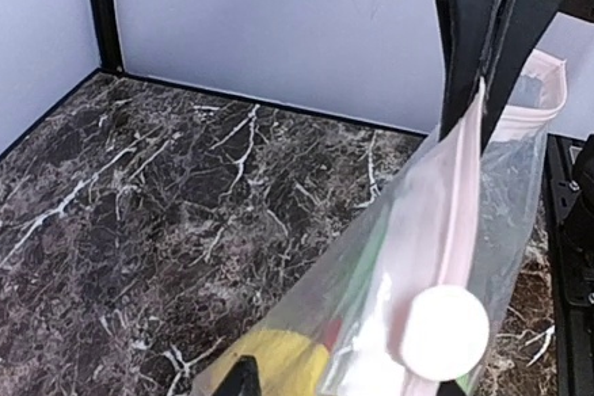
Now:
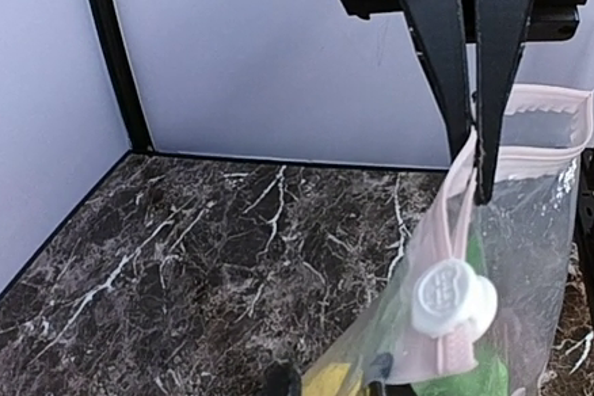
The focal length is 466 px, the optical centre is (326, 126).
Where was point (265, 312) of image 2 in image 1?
[222, 258]
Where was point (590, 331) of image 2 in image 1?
[551, 325]
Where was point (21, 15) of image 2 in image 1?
out of view
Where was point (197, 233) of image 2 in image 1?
[159, 165]
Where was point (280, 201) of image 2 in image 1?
[249, 141]
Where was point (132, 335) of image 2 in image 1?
[80, 268]
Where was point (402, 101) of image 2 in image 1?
[389, 56]
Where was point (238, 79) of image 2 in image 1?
[222, 8]
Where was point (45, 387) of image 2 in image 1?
out of view
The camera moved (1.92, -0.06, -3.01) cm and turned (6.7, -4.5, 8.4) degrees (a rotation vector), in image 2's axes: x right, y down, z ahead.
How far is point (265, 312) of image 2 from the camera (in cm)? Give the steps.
In image 1: (222, 258)
Lens distortion: too large to triangulate
Estimated depth ≈ 46.8 cm
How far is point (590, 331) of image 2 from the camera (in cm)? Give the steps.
In image 1: (551, 325)
Lens distortion: too large to triangulate
Estimated depth ≈ 38.7 cm
